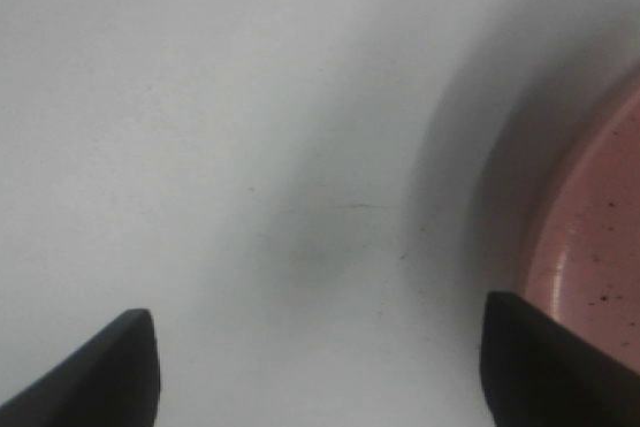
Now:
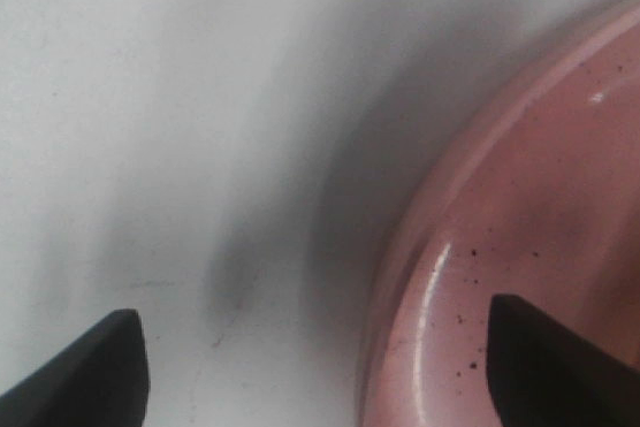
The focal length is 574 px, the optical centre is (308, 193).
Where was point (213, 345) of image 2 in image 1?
[401, 258]
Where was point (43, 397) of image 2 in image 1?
on the gripper
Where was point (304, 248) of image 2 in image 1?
[474, 189]
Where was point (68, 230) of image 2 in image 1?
[314, 161]
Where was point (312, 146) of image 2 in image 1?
[487, 112]
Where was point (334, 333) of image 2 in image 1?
[492, 260]
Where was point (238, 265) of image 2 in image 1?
[425, 198]
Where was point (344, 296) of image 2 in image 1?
[502, 231]
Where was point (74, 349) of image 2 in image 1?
on the gripper
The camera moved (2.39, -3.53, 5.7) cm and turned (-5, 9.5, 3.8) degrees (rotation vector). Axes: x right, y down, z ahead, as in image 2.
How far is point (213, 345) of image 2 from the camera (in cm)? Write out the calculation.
Match in image 1: (401, 258)
Lens distortion: small
With the camera's turn undone = (401, 258) rotated by (5, -9.5, -3.8) degrees = (307, 204)
Disparity in y = 204 - 345 = -141 px
Pixels from centre = 204 - 193 = 11 px
Depth = (focal length × move down - pixels from centre × move ahead) / disparity = (574 × (-3.53) - 11 × 5.7) / (-141) = (-2026.22 - 62.7) / (-141) = -2088.92 / (-141) = 14.8 cm
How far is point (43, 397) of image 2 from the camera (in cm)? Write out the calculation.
Match in image 1: it moves with the camera, so can't triangulate
Depth by eye ≈ 8.3 cm
